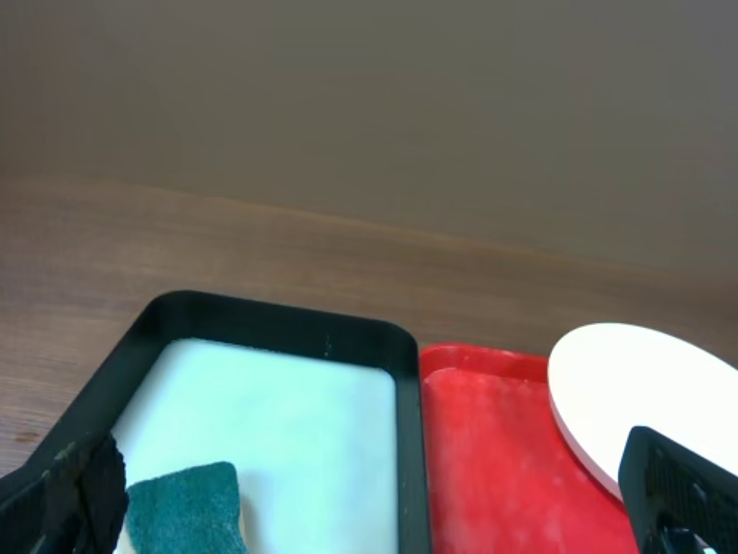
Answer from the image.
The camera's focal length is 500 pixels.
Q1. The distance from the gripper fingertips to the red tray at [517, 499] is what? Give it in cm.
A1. 23.9 centimetres

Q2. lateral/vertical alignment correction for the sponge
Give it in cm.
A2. 8.4 centimetres to the left, 12.0 centimetres down

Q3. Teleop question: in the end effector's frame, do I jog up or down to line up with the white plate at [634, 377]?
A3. down

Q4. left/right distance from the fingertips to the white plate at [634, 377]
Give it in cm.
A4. 21.1 centimetres to the right

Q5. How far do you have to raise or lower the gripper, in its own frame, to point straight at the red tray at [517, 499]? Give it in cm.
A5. 17.6 centimetres down

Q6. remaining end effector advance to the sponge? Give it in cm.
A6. 8.0 centimetres

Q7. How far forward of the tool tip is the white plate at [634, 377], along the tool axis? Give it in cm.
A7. 25.4 centimetres

